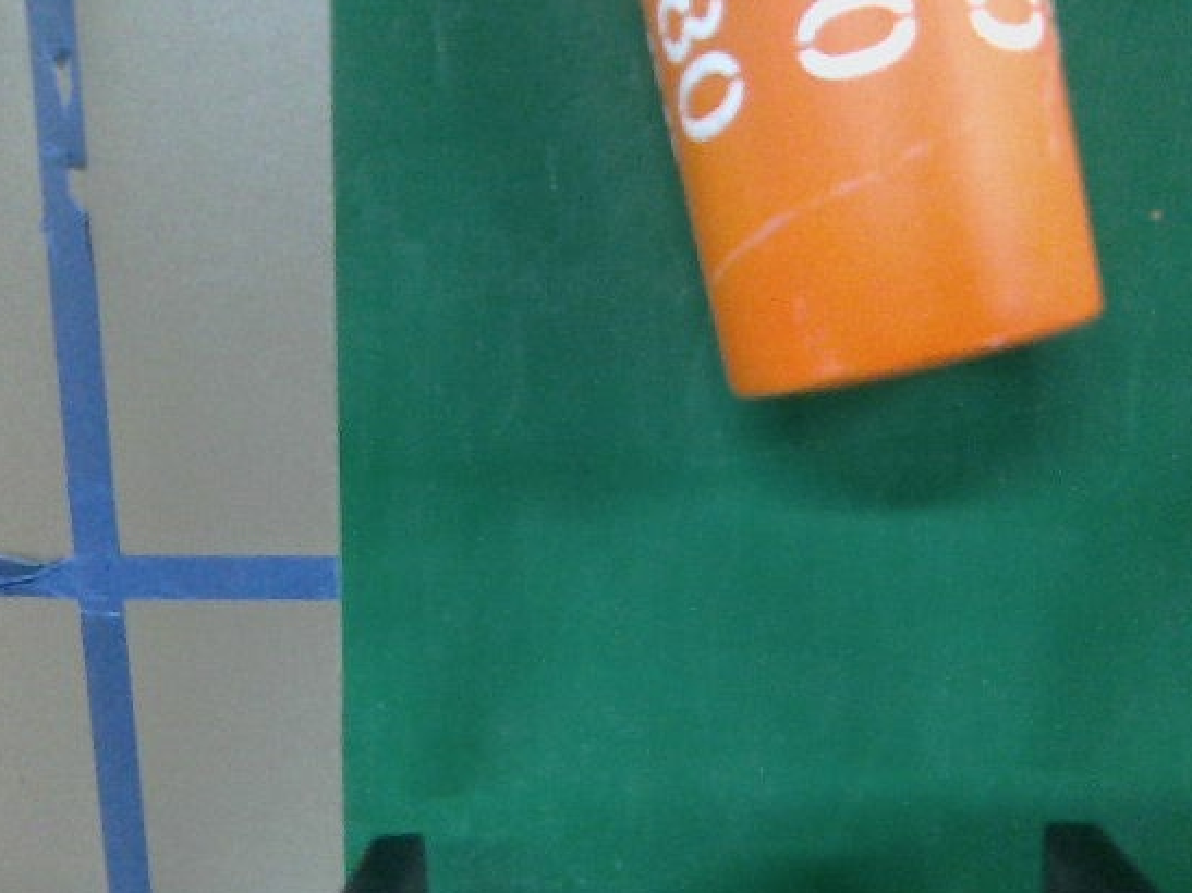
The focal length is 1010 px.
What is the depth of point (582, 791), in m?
0.155
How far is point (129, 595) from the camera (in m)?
0.225
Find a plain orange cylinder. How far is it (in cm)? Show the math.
Pixel: (870, 116)
Edges: (685, 184), (1069, 117)
Span in the image = √((1069 - 685)² + (184 - 117)²) = 390 px
Physical span ≈ 4.8 cm
Depth = focal length · physical span / span in the image = 1010 · 4.8 / 390 = 12.4 cm
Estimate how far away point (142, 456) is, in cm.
22.0
